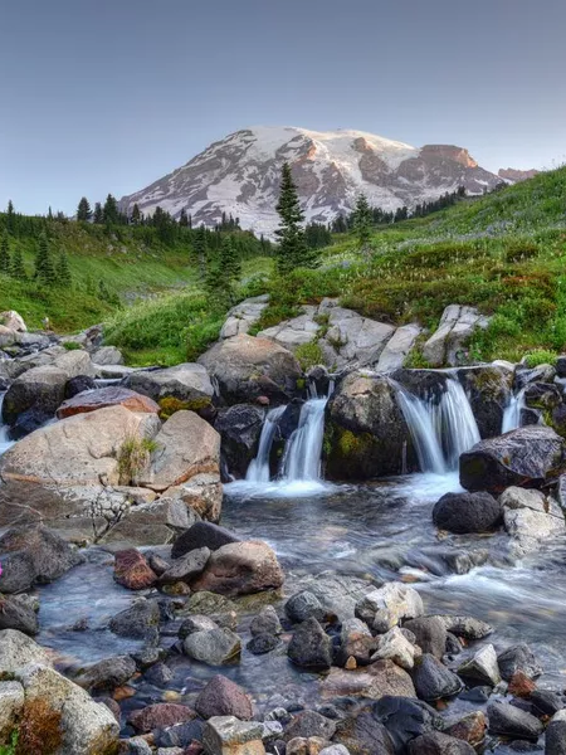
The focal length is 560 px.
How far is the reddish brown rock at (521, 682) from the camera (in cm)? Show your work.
Opposite edges: (510, 677), (531, 693)
Real size ≈ 25.6 cm
Size in the image = √((531 - 510)² + (693 - 677)²) = 26 px
Depth = focal length × real size / size in the image = 560 × 25.6 / 26 = 551.4 cm
